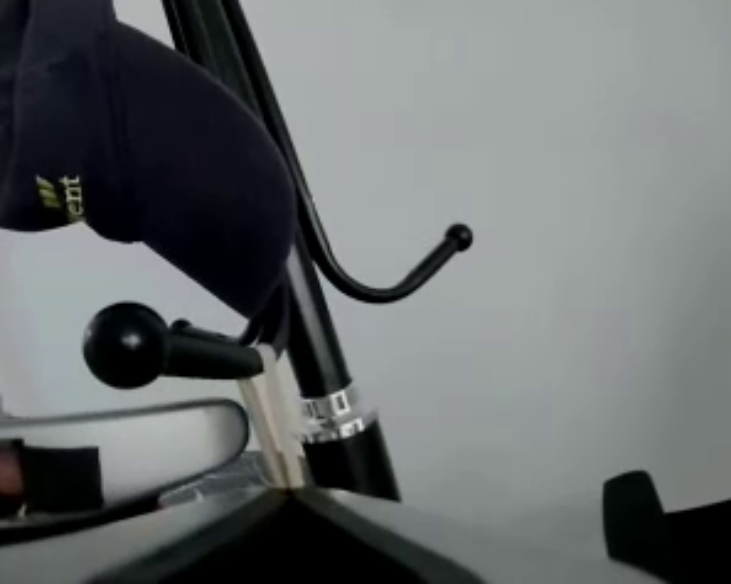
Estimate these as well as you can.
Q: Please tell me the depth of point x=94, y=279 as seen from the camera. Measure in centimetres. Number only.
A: 90.5
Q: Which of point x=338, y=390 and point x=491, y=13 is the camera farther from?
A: point x=491, y=13
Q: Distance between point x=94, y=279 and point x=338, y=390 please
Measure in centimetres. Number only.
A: 104.8
